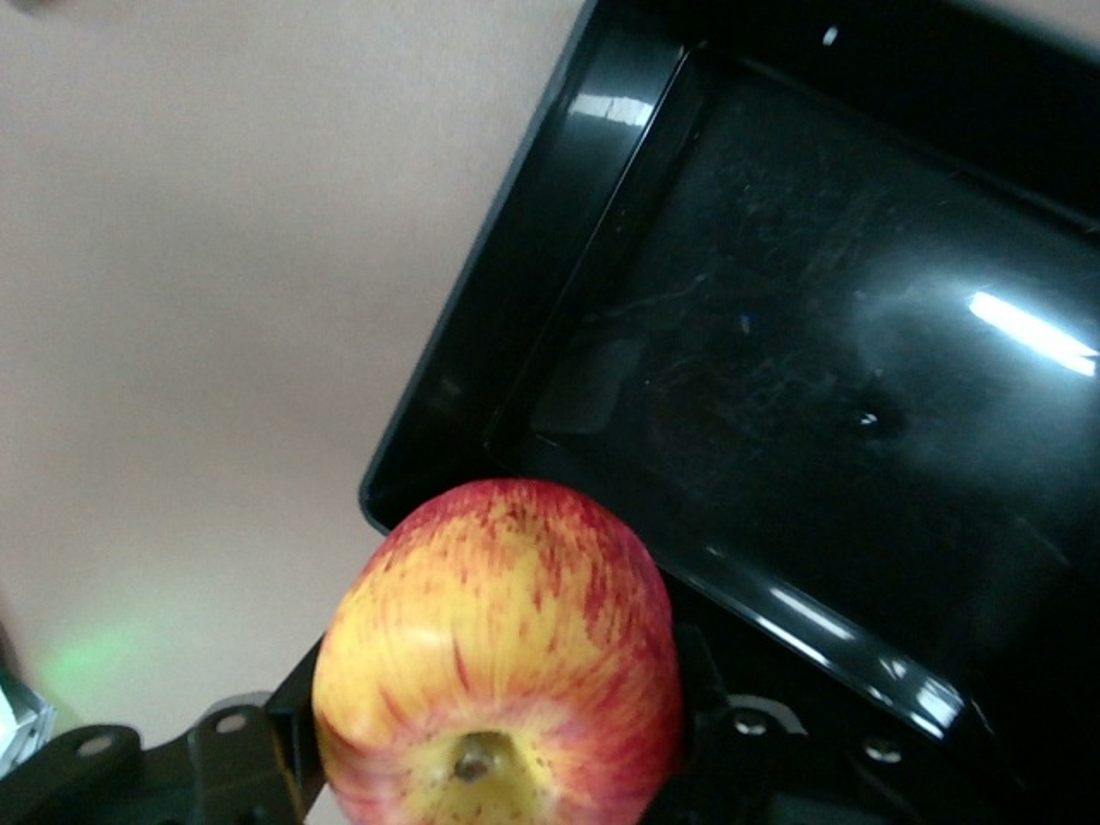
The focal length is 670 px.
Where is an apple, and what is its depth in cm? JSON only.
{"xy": [499, 674], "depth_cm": 10.5}
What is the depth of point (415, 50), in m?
0.329
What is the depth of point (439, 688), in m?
0.104
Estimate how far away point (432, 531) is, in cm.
12.3
